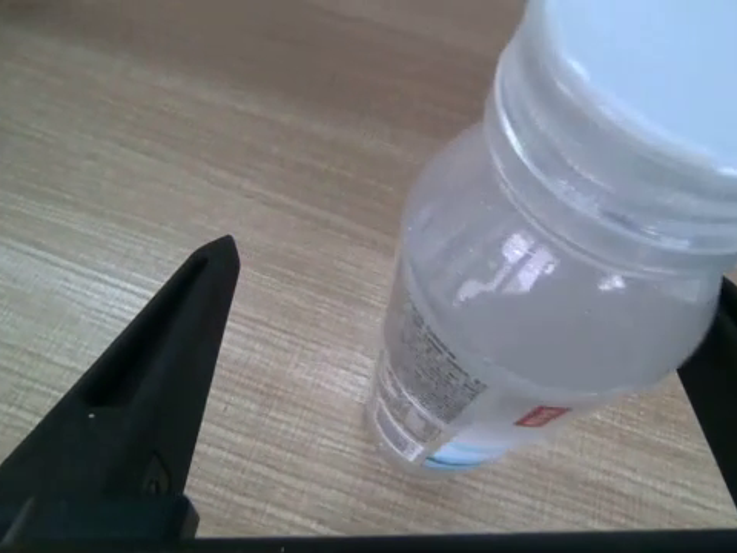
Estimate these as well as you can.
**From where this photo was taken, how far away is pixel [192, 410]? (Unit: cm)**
9.7 centimeters

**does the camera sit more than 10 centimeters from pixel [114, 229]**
Yes

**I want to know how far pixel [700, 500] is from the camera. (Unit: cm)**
21.5 centimeters

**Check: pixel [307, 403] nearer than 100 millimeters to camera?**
No

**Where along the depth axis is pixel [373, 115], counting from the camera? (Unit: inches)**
11.4 inches

